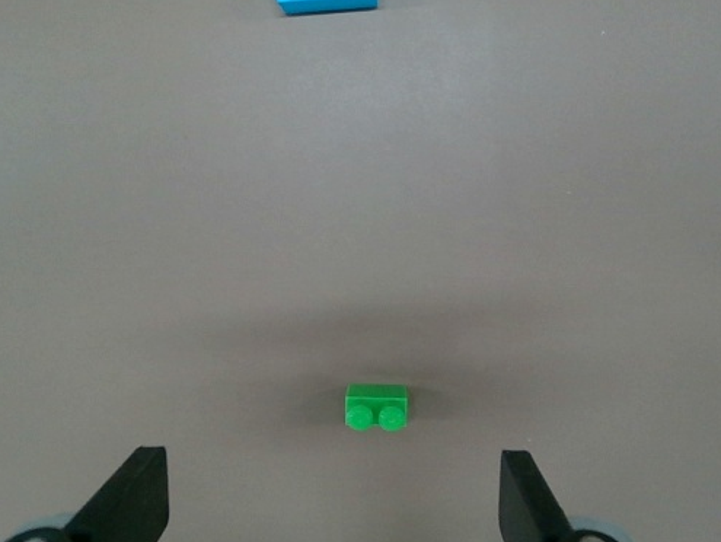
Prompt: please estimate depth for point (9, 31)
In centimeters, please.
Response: about 56.0 centimeters

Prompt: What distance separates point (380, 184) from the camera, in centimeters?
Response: about 57.6 centimeters

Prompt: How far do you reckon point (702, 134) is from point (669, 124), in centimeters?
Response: about 3.7 centimeters

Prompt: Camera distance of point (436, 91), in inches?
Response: about 22.0 inches

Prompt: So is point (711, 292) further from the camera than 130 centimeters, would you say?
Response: no

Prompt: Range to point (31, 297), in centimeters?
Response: about 60.5 centimeters

